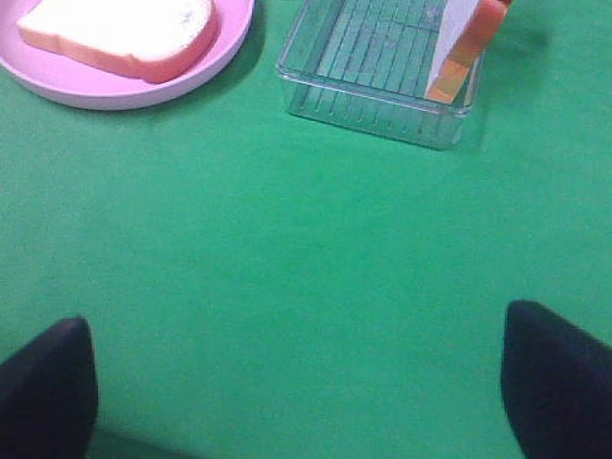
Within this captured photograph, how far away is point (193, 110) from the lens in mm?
445

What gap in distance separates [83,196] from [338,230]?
165 mm

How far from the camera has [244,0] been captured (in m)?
0.475

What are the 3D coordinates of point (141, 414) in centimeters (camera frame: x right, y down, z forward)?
(-8.6, 9.6, 33.5)

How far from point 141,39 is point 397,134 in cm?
19.4

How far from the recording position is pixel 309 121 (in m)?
0.443

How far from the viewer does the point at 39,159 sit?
417 mm

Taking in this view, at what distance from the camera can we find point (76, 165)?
41.5 centimetres

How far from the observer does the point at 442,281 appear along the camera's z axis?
1.247 ft

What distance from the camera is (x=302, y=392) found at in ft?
1.124

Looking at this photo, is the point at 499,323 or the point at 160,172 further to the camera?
the point at 160,172

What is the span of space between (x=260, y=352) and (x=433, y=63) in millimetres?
239

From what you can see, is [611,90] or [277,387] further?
[611,90]

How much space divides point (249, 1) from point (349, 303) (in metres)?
0.244

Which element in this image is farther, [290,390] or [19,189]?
[19,189]

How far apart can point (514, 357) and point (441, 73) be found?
332 millimetres

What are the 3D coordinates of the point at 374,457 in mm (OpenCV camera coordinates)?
(34, 114, 327)

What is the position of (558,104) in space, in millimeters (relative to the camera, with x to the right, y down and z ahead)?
(183, -91, 461)

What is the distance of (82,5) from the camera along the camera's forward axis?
45.5 cm

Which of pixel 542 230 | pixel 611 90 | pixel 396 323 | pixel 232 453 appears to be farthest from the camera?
pixel 611 90

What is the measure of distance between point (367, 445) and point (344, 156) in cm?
18.6

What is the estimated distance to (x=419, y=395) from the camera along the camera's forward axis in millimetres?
344

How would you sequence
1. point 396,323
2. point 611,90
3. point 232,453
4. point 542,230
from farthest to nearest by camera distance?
point 611,90
point 542,230
point 396,323
point 232,453
